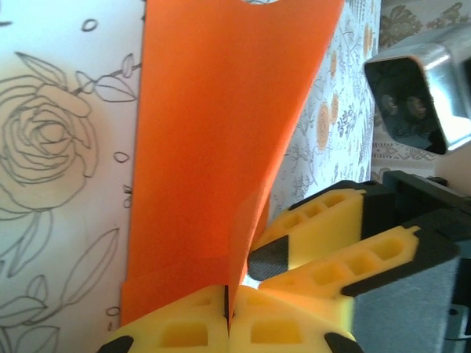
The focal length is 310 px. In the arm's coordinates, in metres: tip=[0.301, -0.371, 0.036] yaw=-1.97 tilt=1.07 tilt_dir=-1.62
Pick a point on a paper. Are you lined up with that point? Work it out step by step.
Paper: pixel (56, 64)
Where the gripper would land, going straight down: (199, 291)
Offset right in the picture ≈ -0.039 m
Offset up in the picture ≈ 0.063 m
Picture right, in the arm's axes = (cos(yaw), sin(yaw)) = (cos(-1.97), sin(-1.97)) = (-0.389, -0.921)
Picture up, in the arm's axes = (-sin(yaw), cos(yaw)) = (0.921, -0.389)
Move = offset right · picture right + offset up · picture up = -0.039 · (-0.389, -0.921) + 0.063 · (0.921, -0.389) = (0.073, 0.011) m
Goal = tip + move = (0.301, -0.371) + (0.073, 0.011) = (0.374, -0.360) m
Length of the move = √(0.073² + 0.011²) = 0.074 m
Lined up (within 0.02 m)? 0.074 ≥ 0.02, so no
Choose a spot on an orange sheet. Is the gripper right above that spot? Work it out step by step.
Orange sheet: pixel (230, 66)
Where the gripper would land, going straight down: (199, 291)
Offset right in the picture ≈ 0.014 m
Offset up in the picture ≈ 0.072 m
Picture right, in the arm's axes = (cos(yaw), sin(yaw)) = (cos(-1.97), sin(-1.97)) = (-0.389, -0.921)
Picture up, in the arm's axes = (-sin(yaw), cos(yaw)) = (0.921, -0.389)
Move = offset right · picture right + offset up · picture up = 0.014 · (-0.389, -0.921) + 0.072 · (0.921, -0.389) = (0.061, -0.041) m
Goal = tip + move = (0.301, -0.371) + (0.061, -0.041) = (0.362, -0.412) m
Length of the move = √(0.061² + (-0.041)²) = 0.073 m
Lined up (within 0.02 m)? 0.073 ≥ 0.02, so no
